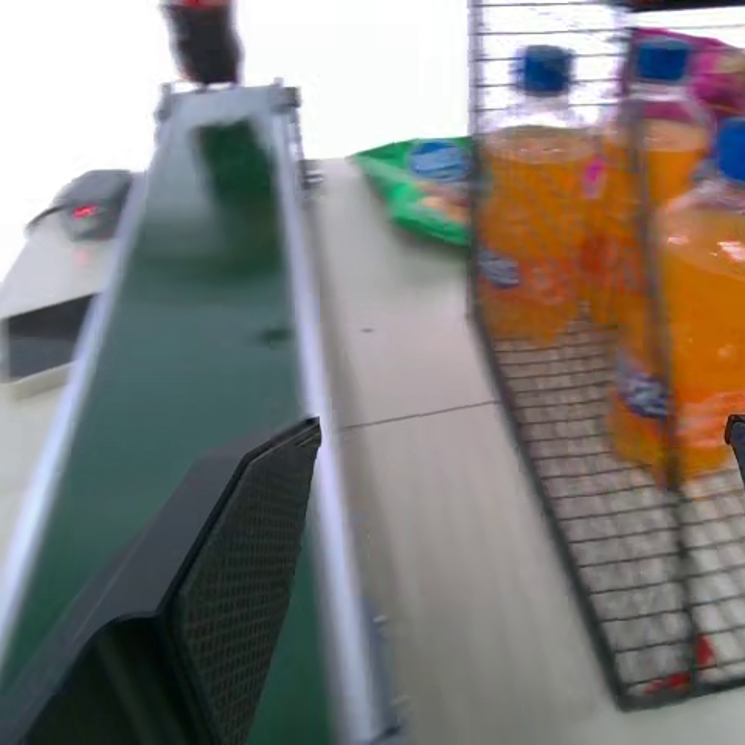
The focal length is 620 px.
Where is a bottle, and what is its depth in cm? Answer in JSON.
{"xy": [204, 38], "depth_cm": 49.8}
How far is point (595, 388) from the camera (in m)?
0.348
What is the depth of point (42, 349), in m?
0.372
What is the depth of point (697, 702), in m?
0.216
